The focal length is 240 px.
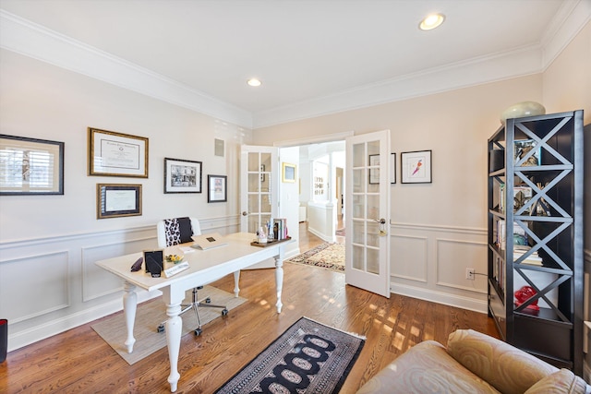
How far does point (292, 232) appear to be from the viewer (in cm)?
464

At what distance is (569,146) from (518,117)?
0.38 m

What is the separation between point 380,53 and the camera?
2383mm

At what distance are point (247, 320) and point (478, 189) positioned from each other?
2744mm

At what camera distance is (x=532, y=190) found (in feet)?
5.88

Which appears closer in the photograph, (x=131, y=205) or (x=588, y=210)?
(x=588, y=210)

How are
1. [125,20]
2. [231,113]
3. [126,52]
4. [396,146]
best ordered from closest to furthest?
1. [125,20]
2. [126,52]
3. [396,146]
4. [231,113]

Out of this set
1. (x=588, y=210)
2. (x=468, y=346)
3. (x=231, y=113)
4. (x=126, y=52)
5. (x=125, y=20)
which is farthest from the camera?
(x=231, y=113)

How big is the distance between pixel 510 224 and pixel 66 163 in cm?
374

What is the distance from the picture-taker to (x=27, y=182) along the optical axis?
79.5 inches

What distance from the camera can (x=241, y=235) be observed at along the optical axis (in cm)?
279

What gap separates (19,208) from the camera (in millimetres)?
1992

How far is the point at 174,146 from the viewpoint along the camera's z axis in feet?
10.3

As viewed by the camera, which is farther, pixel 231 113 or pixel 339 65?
pixel 231 113

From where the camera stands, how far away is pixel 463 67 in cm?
258

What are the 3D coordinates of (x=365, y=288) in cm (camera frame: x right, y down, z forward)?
(90, 118, 310)

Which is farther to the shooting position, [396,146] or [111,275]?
[396,146]

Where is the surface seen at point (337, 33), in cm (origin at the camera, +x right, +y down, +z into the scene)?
(36, -141, 209)

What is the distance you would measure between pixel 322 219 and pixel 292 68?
4.49m

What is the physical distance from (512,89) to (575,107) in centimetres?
78

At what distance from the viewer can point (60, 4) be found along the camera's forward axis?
1.76 metres

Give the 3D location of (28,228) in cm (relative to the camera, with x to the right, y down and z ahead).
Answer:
(-225, 26, 203)

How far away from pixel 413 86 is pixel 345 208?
169 centimetres
